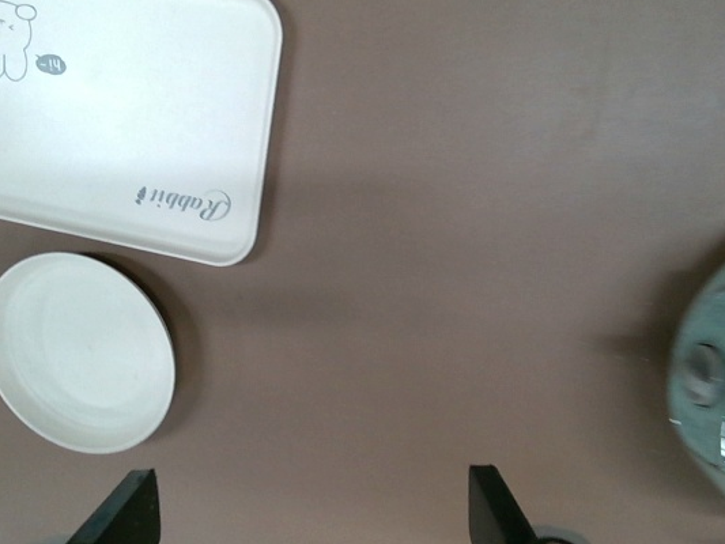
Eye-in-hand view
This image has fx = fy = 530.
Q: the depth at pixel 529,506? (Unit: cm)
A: Pixel 529,506 appears at a camera distance of 46.7 cm.
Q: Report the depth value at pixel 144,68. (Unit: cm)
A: The distance from the camera to pixel 144,68 is 42.7 cm.
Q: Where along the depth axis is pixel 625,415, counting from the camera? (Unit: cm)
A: The picture puts pixel 625,415 at a depth of 43.6 cm.
